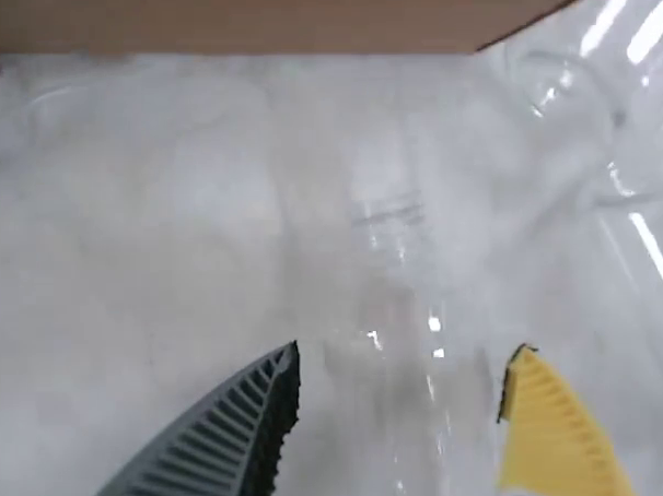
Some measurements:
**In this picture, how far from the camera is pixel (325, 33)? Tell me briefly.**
Somewhere near 0.152 meters.

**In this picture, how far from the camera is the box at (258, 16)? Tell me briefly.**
Somewhere near 0.139 meters.

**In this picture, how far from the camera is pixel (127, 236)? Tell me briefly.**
Somewhere near 0.147 meters.

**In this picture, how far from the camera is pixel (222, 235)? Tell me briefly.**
Somewhere near 0.154 meters.

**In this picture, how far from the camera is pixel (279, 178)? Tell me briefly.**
Somewhere near 0.157 meters.

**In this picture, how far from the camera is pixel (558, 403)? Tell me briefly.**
Somewhere near 0.101 meters.

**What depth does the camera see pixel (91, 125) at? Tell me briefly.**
The depth is 0.147 meters.

